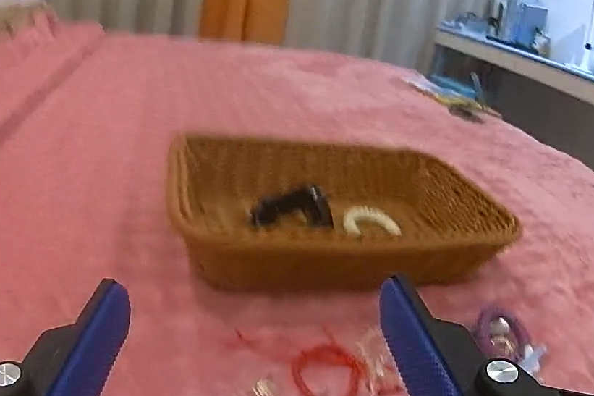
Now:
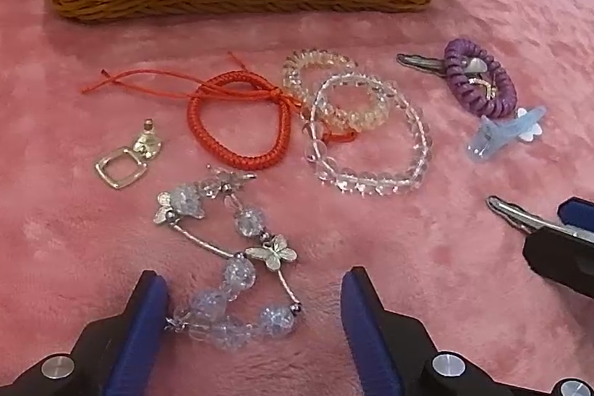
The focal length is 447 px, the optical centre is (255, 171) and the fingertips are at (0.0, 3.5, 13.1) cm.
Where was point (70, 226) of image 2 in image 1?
out of view
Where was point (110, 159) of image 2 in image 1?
[242, 393]
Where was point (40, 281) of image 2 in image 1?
out of view
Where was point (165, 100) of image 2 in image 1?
[278, 358]
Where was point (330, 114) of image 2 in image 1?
[385, 375]
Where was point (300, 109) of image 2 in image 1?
[366, 372]
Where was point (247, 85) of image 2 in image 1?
[332, 354]
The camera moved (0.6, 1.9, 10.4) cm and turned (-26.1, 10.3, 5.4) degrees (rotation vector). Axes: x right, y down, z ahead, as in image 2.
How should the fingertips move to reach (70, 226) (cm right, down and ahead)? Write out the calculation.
Same point in image 1: out of view, so can't triangulate
Depth by eye ≈ 12.7 cm
Right of the camera ≈ -5.6 cm
Down from the camera ≈ 1.7 cm
From the fingertips = (right, down, depth) - fingertips = (-5.6, 1.7, 12.7) - (0.0, 3.5, 13.1) = (-5.6, -1.8, -0.4) cm
Between the fingers? no
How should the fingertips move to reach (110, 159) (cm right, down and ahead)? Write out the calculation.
Same point in image 1: (242, 393)
Lens distortion: too large to triangulate
Depth by eye ≈ 14.7 cm
Right of the camera ≈ -5.0 cm
Down from the camera ≈ -0.4 cm
From the fingertips = (right, down, depth) - fingertips = (-5.0, -0.4, 14.7) - (0.0, 3.5, 13.1) = (-5.0, -3.9, 1.6) cm
Between the fingers? no
